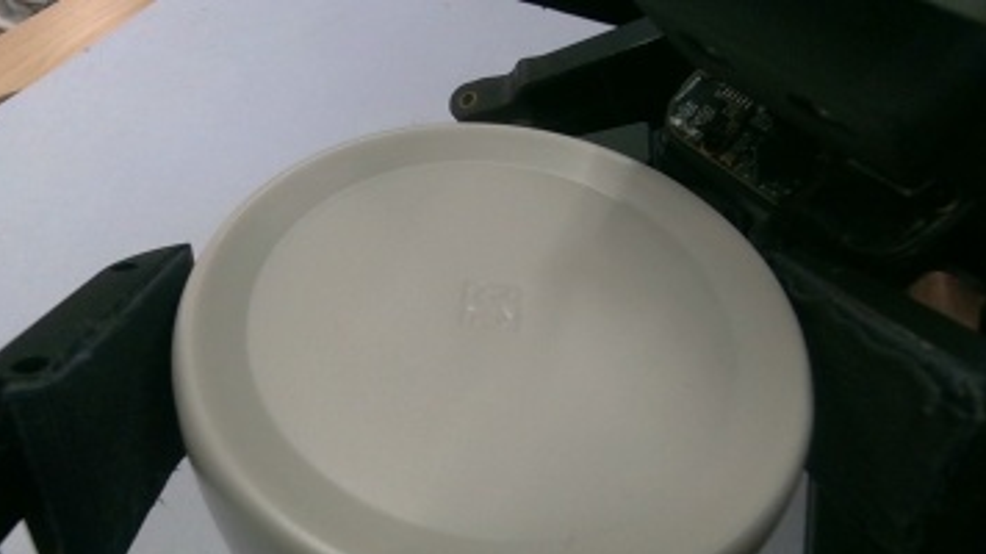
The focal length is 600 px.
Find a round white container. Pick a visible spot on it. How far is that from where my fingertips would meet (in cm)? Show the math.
Where the fingertips would meet: pixel (464, 306), depth ≈ 10.8 cm
Round white container: pixel (497, 394), depth ≈ 6.8 cm
Ahead = object depth − fingertip depth = 6.8 − 10.8 = -4.0 cm
Right of the fingertips ≈ 0.2 cm
Down from the fingertips ≈ 1.2 cm
Distance = √(ahead² + right² + down²) = √((-4.0)² + 0.2² + 1.2²) = 4.2 cm
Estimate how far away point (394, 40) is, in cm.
41.0
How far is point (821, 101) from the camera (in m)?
0.076
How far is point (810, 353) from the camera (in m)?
0.078
